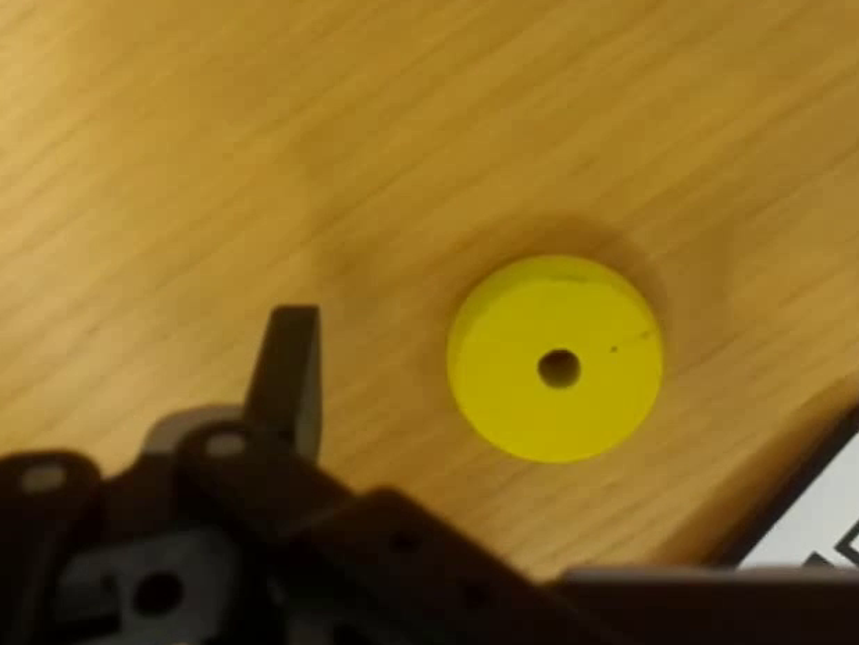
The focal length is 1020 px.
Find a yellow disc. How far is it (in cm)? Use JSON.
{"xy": [512, 398], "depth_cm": 17.4}
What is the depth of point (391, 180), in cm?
17.1
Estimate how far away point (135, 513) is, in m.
0.111
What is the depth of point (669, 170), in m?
0.171
